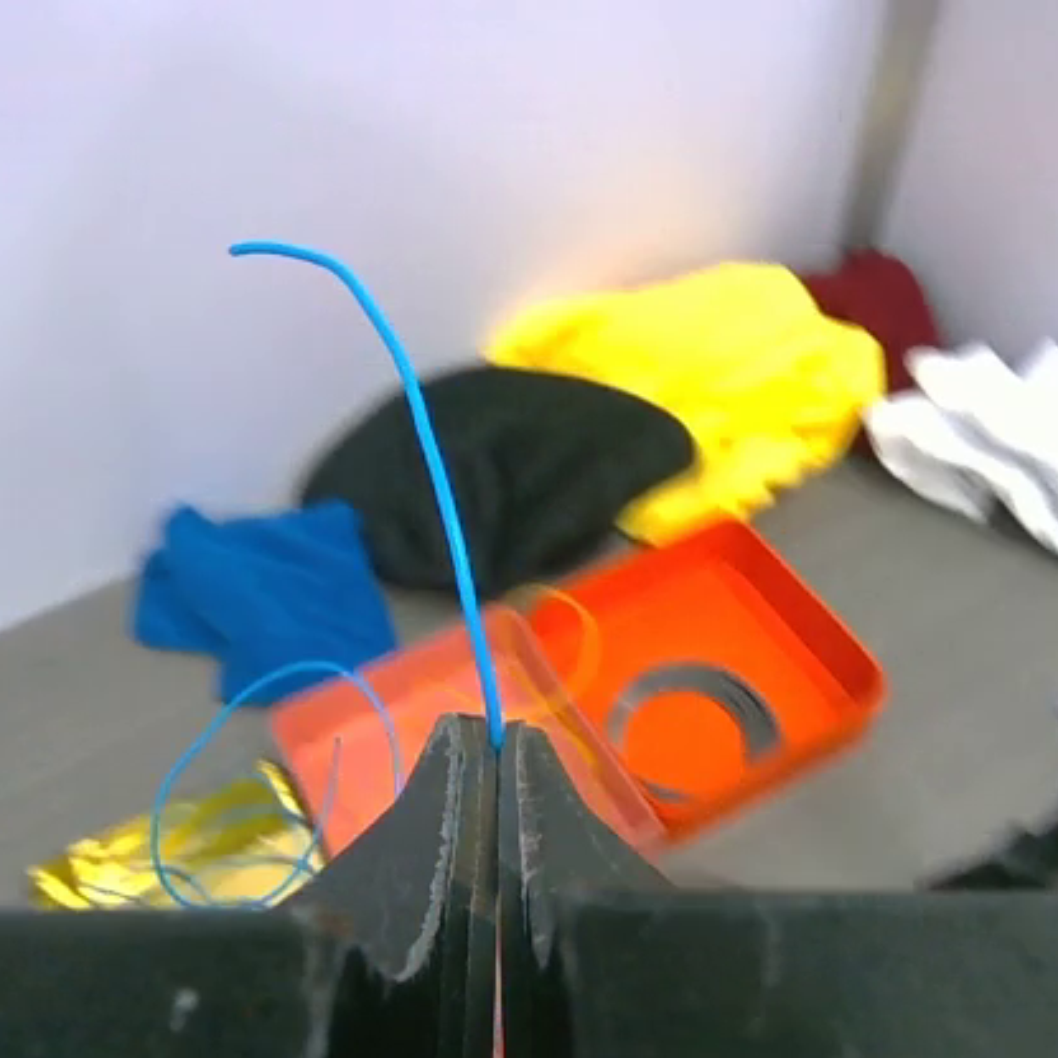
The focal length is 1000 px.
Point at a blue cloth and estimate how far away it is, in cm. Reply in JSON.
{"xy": [265, 596], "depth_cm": 73.0}
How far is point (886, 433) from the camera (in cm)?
76.3
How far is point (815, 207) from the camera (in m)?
0.911
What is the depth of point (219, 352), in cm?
71.5
